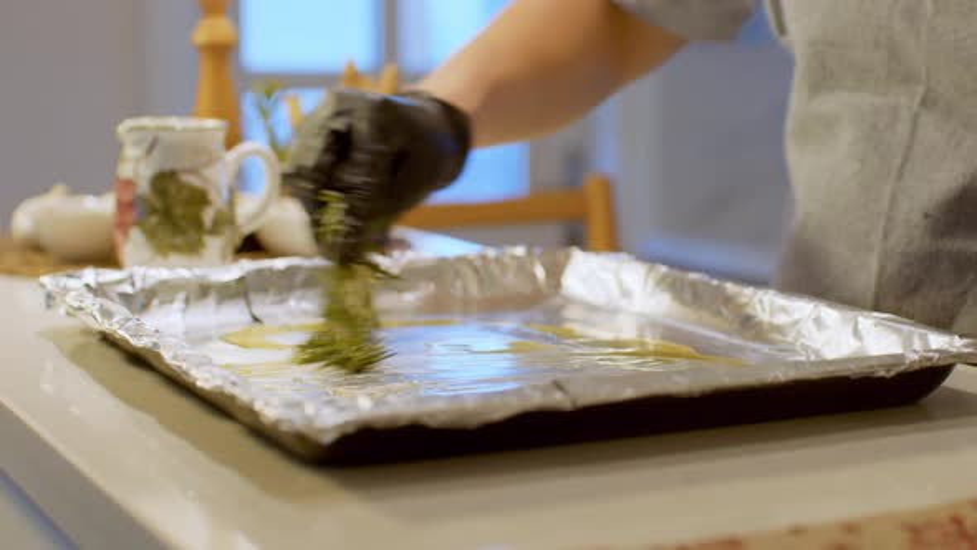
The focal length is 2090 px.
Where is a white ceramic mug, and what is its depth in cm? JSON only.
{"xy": [184, 192], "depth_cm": 160.4}
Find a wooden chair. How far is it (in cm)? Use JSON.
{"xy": [534, 212], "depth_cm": 233.4}
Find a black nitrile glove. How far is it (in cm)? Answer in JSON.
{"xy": [373, 161], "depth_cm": 142.6}
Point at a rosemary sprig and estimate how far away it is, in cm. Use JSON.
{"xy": [345, 303], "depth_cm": 134.5}
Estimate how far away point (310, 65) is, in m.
3.169
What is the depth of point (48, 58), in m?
2.867
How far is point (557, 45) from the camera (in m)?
1.753
